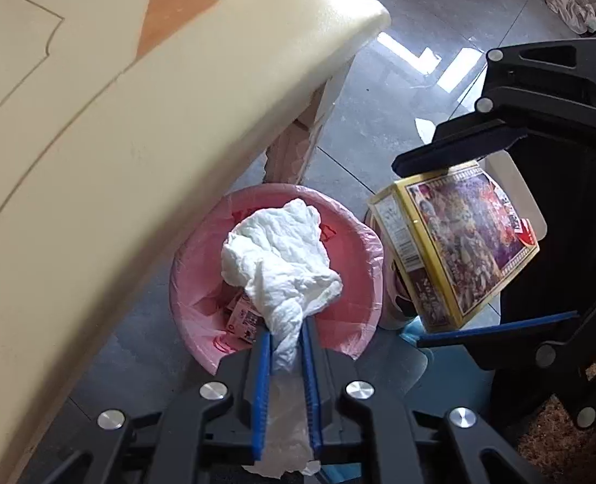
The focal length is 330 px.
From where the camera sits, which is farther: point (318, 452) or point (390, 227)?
point (390, 227)

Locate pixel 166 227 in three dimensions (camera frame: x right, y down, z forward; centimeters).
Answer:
(-8.4, -0.9, 20.2)

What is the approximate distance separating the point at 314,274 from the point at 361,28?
25.2cm

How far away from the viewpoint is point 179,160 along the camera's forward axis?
0.204 meters

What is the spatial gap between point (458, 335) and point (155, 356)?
2.063 ft

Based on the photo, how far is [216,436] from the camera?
66 mm

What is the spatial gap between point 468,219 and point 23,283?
0.865 ft

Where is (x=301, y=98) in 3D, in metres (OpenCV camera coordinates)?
(0.003, -0.113, 0.244)

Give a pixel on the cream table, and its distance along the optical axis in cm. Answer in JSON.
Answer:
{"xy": [71, 125], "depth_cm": 19.8}

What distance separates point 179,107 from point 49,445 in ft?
2.617

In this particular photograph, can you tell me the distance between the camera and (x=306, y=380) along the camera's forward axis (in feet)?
0.291

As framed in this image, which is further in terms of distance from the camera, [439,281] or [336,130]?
[336,130]

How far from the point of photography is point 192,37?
0.750ft

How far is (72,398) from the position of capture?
54.0 centimetres

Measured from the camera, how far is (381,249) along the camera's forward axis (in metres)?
0.412

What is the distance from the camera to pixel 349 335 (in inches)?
16.36

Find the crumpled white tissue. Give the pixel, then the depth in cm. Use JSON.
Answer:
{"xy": [282, 249], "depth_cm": 13.3}

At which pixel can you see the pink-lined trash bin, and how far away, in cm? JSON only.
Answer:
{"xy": [199, 271], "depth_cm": 43.7}

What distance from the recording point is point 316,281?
126mm

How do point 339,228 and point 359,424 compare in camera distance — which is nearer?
point 359,424
